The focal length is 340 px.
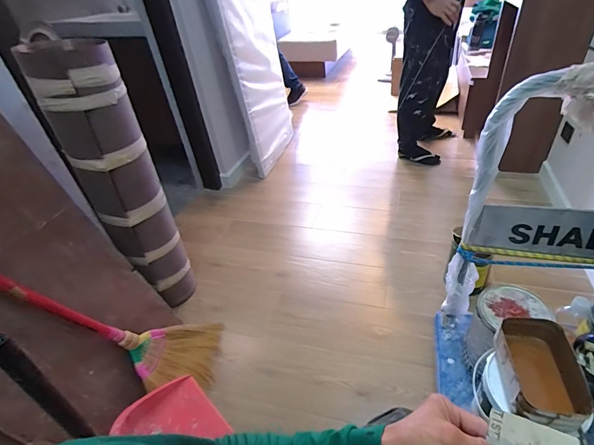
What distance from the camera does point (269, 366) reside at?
1.035 m

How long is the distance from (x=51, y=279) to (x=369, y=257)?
1028 millimetres

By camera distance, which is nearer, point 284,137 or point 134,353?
point 134,353

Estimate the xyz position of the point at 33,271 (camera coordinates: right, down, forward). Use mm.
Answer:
(-582, 110, 829)

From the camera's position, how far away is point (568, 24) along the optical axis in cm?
124.3

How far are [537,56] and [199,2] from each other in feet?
4.674

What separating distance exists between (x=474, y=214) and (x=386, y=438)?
1.652ft

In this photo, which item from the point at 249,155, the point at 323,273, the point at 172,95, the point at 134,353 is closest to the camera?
the point at 134,353

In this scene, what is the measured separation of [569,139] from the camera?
1372 millimetres

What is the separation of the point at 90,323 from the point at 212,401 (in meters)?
0.379

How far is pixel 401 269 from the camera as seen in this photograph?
1.338 m

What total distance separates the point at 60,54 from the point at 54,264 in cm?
46.9

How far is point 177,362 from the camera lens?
100.6 cm

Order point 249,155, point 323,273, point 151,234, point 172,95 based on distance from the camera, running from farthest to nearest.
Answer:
point 249,155, point 172,95, point 323,273, point 151,234

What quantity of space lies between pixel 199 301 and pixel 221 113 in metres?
0.894

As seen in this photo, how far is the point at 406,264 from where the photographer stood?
1.344 m

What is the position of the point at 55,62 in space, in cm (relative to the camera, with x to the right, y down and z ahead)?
(-50.8, -34.3, 78.4)

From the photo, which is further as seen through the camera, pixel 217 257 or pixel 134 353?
pixel 217 257

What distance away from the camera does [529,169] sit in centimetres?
159.2

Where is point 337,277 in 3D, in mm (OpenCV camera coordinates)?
(159, 210, 1270)

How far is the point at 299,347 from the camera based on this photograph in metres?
1.107

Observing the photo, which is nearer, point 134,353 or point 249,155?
point 134,353

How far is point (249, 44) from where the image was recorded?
1595mm
